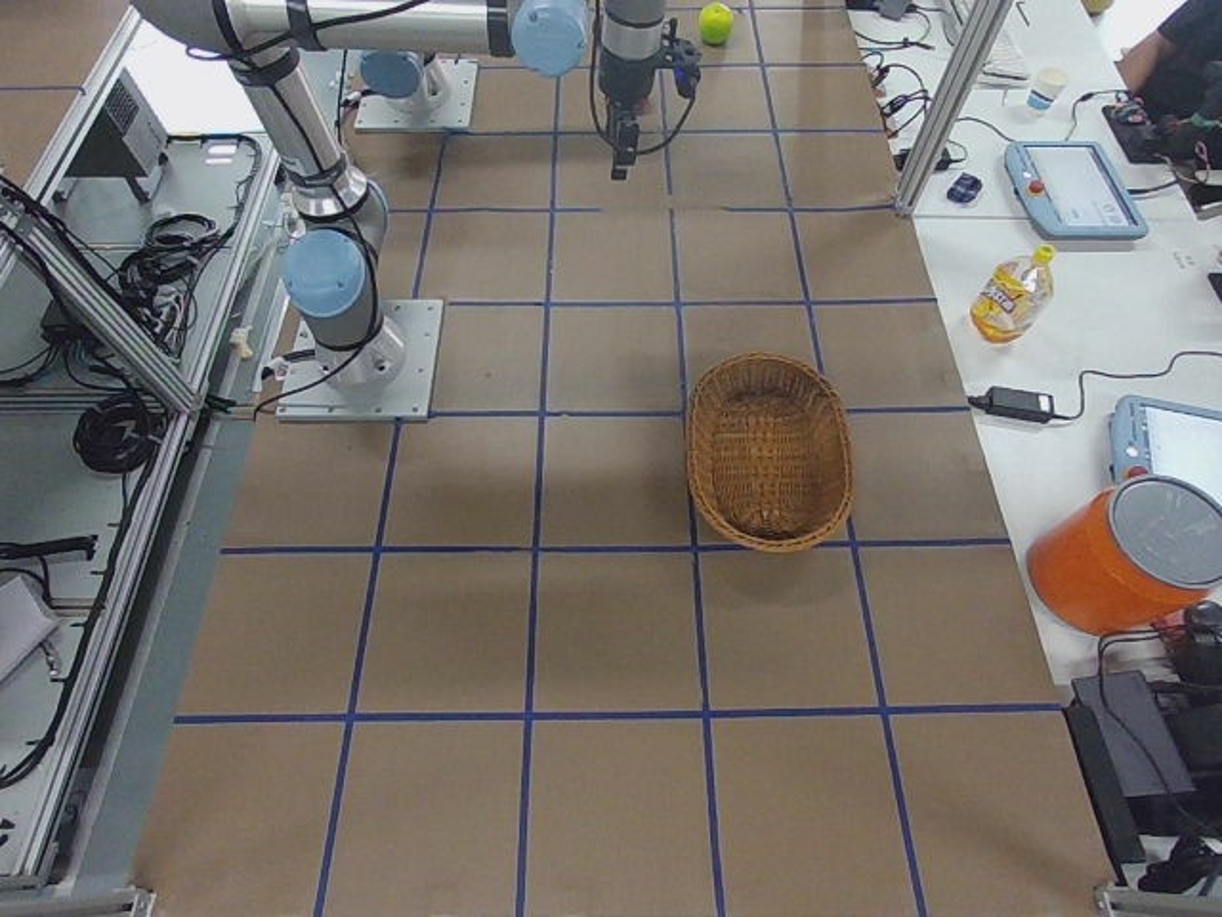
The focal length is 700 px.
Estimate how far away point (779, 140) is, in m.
1.518
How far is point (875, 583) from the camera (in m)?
1.031
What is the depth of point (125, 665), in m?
1.766
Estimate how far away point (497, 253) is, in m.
1.363
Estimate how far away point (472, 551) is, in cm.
106.3
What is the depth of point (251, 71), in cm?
87.8
